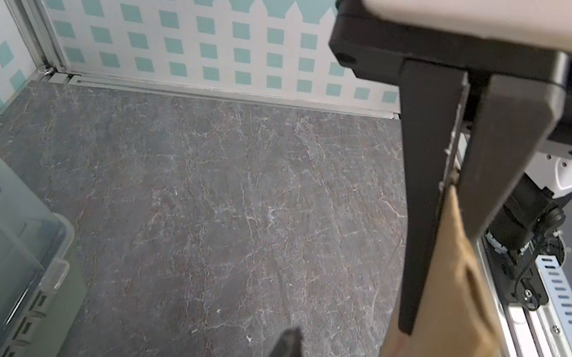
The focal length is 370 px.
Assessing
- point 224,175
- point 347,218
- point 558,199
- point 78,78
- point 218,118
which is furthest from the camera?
point 78,78

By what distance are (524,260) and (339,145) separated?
334 mm

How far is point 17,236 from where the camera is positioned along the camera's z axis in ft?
1.117

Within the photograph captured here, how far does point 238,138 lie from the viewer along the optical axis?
637mm

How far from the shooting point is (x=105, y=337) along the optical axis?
449 millimetres

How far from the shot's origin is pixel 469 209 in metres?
0.102

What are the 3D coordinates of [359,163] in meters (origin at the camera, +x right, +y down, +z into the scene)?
(0.128, -0.024, 0.612)

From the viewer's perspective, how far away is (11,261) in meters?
0.337

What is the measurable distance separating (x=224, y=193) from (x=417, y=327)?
0.482 metres

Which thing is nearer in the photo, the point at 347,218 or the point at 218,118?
the point at 347,218

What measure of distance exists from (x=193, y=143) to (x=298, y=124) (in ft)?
0.572

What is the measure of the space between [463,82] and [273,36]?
623mm

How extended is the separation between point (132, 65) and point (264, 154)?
33.7cm

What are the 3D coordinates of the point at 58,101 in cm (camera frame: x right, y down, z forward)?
(-35.5, -12.0, 66.4)

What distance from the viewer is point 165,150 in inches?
24.12

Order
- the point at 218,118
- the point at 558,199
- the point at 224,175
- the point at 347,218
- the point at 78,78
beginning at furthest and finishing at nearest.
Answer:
1. the point at 78,78
2. the point at 218,118
3. the point at 224,175
4. the point at 347,218
5. the point at 558,199

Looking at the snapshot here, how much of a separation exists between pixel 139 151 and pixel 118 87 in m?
0.168

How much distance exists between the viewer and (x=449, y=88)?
3.79 inches

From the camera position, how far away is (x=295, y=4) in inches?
24.38

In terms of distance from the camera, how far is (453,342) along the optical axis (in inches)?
2.40

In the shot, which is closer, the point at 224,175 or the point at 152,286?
the point at 152,286

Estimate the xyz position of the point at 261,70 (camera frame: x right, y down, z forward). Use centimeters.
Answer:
(-4.3, -20.2, 73.1)

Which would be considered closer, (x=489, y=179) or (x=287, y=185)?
(x=489, y=179)
